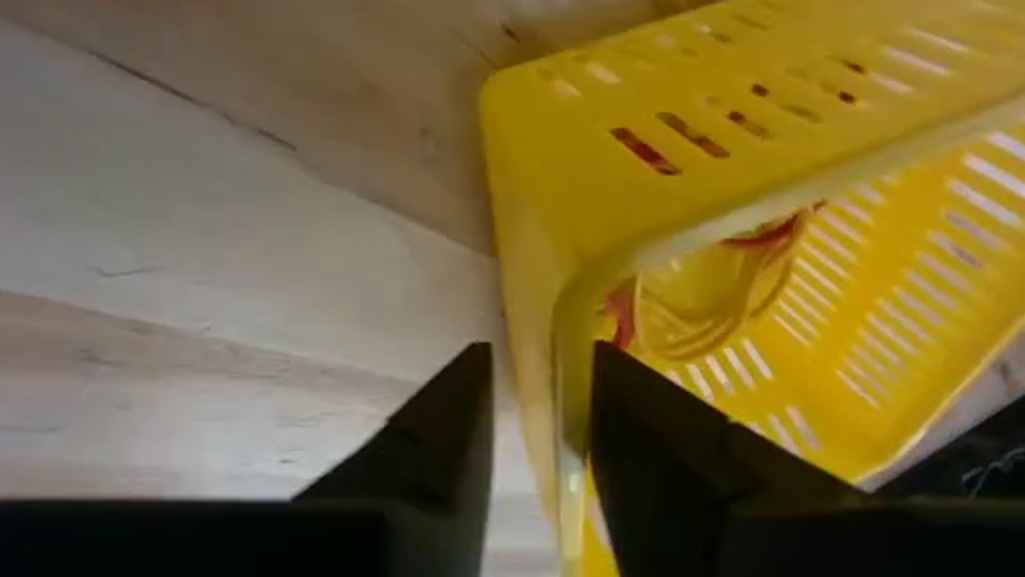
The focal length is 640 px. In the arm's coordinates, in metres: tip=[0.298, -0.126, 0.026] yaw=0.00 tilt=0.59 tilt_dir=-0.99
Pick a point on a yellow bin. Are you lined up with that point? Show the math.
Yellow bin: at (878, 89)
Going straight down, the gripper lands at: (465, 208)
Offset right in the picture ~ 0.046 m
Offset up in the picture ~ 0.045 m
Picture right, in the arm's axes = (cos(yaw), sin(yaw)) = (cos(0.00), sin(0.00)) = (1.000, 0.000)
Picture up, in the arm's axes = (-sin(yaw), cos(yaw)) = (0.000, 1.000)
Move = offset right * picture right + offset up * picture up = 0.046 * (1.000, 0.000) + 0.045 * (0.000, 1.000) = (0.046, 0.045) m
Target = tip + move = (0.298, -0.126) + (0.046, 0.045) = (0.344, -0.081) m
Length of the move = sqrt(0.046**2 + 0.045**2) = 0.064 m
Lined up (within 0.02 m)? 0.064 >= 0.02, so no
